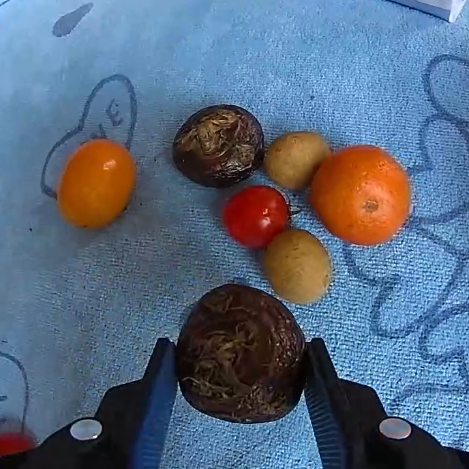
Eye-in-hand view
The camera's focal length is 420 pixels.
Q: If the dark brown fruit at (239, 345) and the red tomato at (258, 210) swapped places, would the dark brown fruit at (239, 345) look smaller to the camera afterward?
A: yes
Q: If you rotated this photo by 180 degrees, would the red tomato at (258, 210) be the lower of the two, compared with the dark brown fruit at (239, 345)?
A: yes
